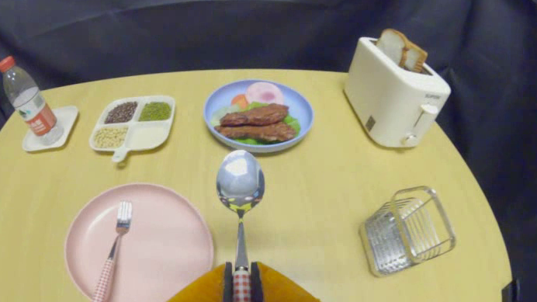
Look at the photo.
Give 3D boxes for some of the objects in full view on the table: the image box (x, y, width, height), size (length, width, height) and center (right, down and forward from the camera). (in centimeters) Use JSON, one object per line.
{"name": "white divided dish", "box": [89, 95, 86, 68], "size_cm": [16.8, 14.6, 2.0], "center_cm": [-25.4, -3.9, 41.2]}

